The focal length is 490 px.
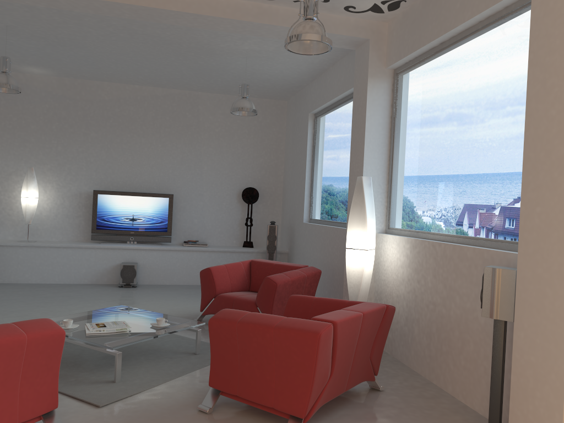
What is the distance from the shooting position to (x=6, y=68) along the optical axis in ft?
19.6

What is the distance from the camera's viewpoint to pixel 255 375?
10.6ft

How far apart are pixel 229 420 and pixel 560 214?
2.39 m

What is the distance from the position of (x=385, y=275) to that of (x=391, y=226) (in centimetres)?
55

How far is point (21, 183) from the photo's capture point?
838 centimetres

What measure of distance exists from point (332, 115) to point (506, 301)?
475cm

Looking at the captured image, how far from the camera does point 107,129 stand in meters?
8.70

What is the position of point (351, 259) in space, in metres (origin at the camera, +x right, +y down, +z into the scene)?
(0.69, 0.48, 4.86)

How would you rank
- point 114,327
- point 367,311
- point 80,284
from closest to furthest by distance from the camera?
1. point 367,311
2. point 114,327
3. point 80,284

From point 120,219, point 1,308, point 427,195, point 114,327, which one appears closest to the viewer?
point 114,327

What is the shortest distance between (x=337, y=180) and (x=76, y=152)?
4.74m

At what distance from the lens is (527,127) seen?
2947 mm

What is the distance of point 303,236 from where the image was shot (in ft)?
26.3

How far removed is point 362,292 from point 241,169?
4993mm

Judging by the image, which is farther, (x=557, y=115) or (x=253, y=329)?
(x=253, y=329)

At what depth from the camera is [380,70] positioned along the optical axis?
533cm

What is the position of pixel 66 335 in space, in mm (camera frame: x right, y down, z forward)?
(-1765, 1019, 4008)

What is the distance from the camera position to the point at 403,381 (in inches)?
163

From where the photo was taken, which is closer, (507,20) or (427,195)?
(507,20)

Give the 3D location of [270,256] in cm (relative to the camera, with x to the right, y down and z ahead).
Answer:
(-21, 78, 853)

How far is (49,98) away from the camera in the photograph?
8.46 meters

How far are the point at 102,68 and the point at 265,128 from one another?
122 inches

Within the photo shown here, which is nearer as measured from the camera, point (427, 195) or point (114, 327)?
point (114, 327)
